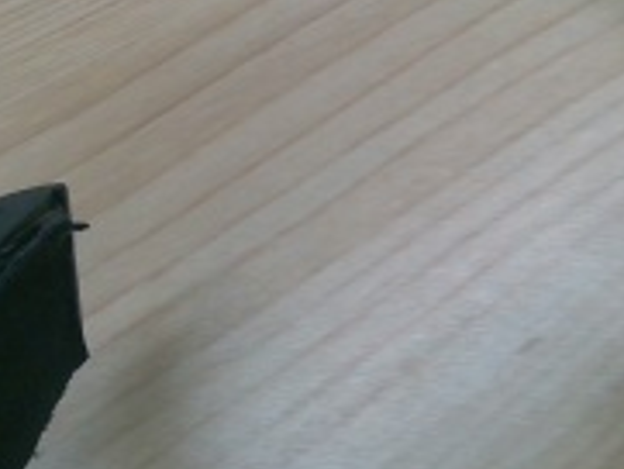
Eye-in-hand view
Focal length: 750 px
1. How much farther off is point (x=218, y=446) than point (x=56, y=363)? Report lengths in cm. Return JSON.
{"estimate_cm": 2.3}
